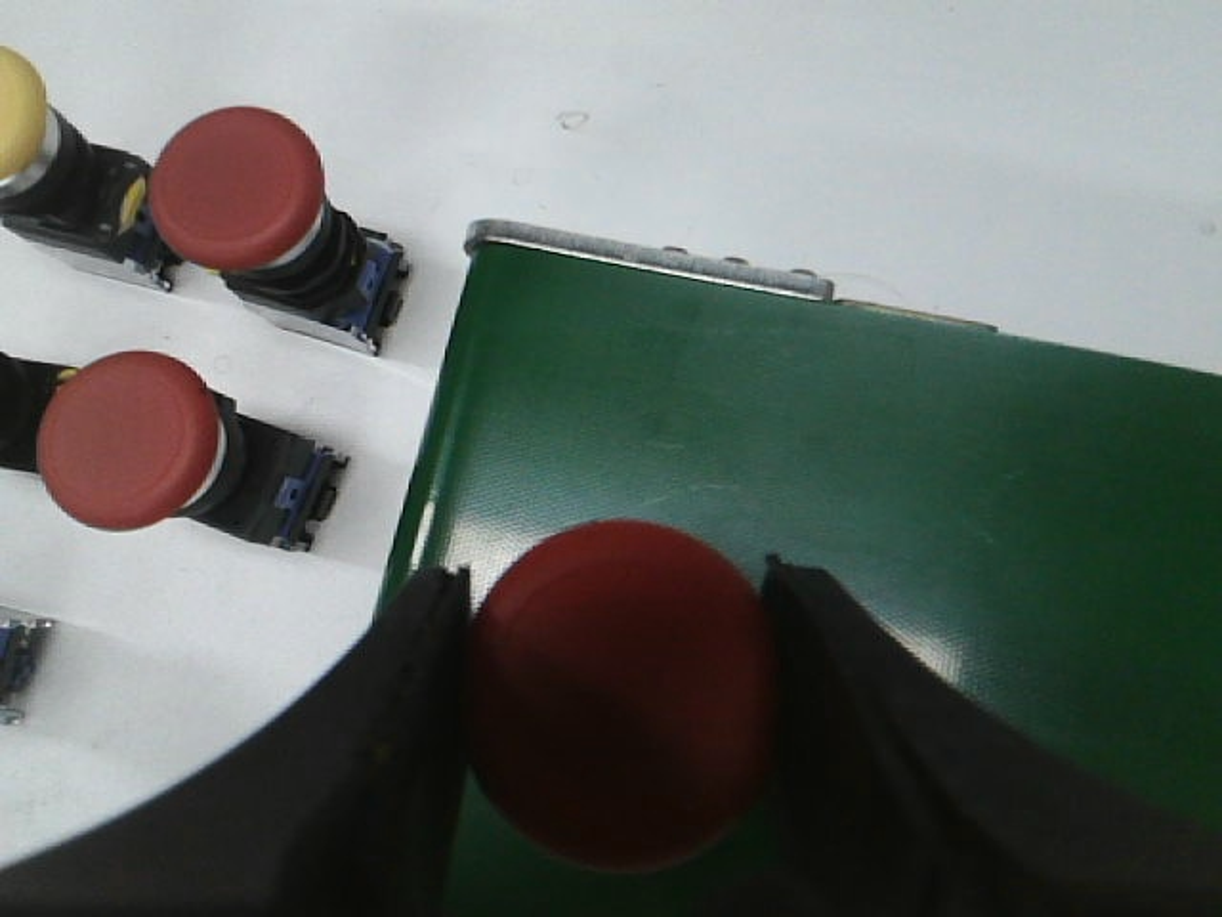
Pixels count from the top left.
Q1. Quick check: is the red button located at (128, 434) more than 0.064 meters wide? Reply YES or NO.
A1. NO

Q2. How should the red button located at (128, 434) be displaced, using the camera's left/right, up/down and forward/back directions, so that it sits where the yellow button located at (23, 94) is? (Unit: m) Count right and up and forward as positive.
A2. [-0.035, 0.077, 0.022]

